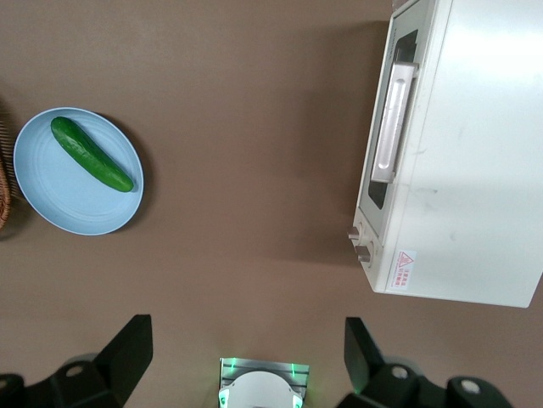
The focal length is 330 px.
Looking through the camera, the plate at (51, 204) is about 23 in away.
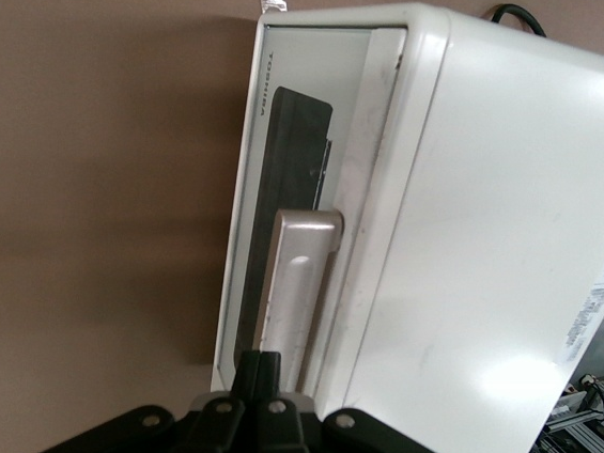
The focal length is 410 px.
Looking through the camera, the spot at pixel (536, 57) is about 6 in away.
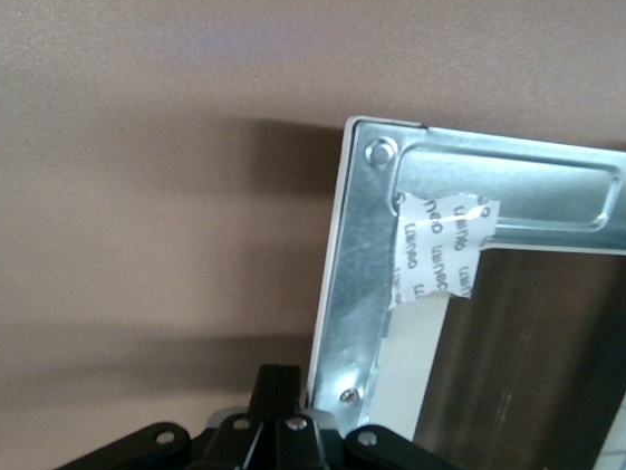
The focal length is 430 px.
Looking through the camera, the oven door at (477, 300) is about 6 in away.
